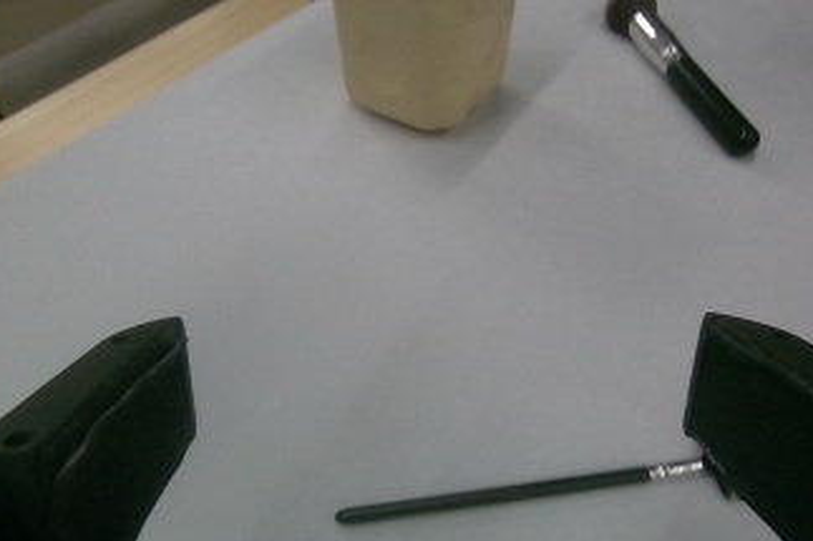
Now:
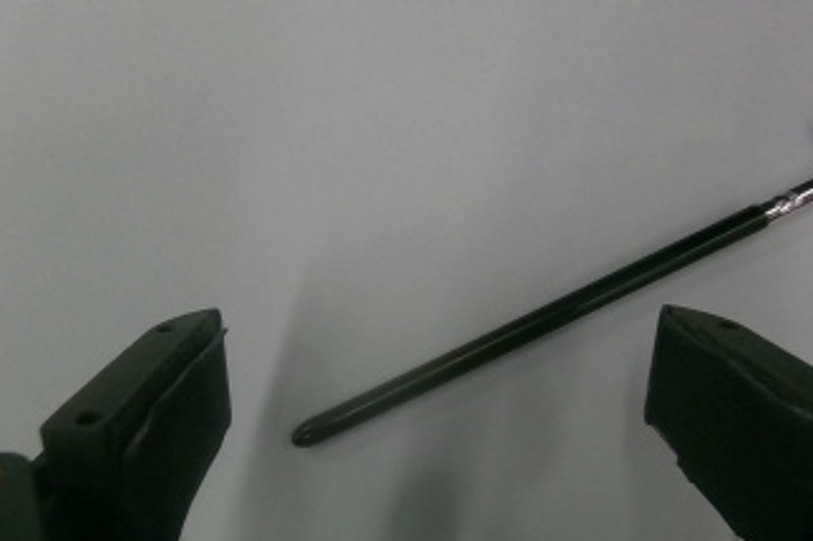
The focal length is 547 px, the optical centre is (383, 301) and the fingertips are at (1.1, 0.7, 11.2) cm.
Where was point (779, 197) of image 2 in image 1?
[659, 465]
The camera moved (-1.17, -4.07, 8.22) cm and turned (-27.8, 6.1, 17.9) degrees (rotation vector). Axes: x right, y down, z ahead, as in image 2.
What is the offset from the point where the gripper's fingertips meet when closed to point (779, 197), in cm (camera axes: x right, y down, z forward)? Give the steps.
Same point in image 1: (659, 465)
Lens distortion: small
Without the rotation = (659, 465) rotated by (27.8, -6.1, -17.9) degrees = (586, 115)
Disparity in x = 586 − 779 = -193 px
Pixels from centre = 586 − 383 = 203 px
Depth = (focal length × move right − pixels from centre × move ahead) ÷ disparity = (547 × (-1.17) − 203 × 8.22) ÷ (-193) = (-639.99 − 1668.66) ÷ (-193) = -2308.65 ÷ (-193) = 12.0 cm
Right of the camera = (x − centre x) × depth ÷ focal length = (779 − 383) × 12.0 ÷ 547 = 8.7 cm
Down from the camera = (y − centre y) × depth ÷ focal length = (197 − 301) × 12.0 ÷ 547 = -2.3 cm
Offset = (right, down, depth) − fingertips = (8.7, -2.3, 12.0) − (1.1, 0.7, 11.2) = (7.6, -3.0, 0.8) cm
Would the fingertips close on that exact spot? no
